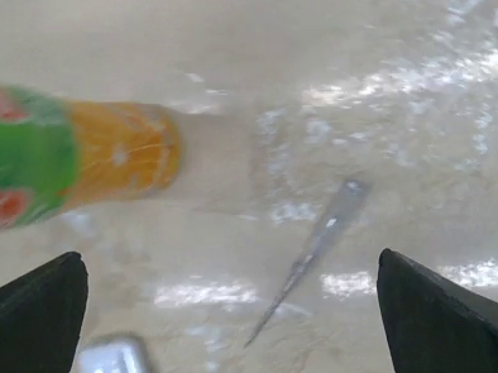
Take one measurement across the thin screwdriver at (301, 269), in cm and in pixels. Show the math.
Actual size ≈ 12.4 cm
Endpoints: (258, 334), (361, 180)
Size in the image = √((361 − 258)² + (334 − 180)²) = 185 px
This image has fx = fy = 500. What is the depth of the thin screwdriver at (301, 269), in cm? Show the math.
Distance from the camera = focal length × actual size ÷ size in the image = 500 × 12.4 ÷ 185 = 33.5 cm
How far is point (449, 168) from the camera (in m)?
0.292
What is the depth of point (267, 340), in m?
0.338
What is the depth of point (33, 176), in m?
0.197
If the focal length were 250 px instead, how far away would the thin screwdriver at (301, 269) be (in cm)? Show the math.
Distance from the camera = focal length × actual size ÷ size in the image = 250 × 12.4 ÷ 185 = 16.8 cm
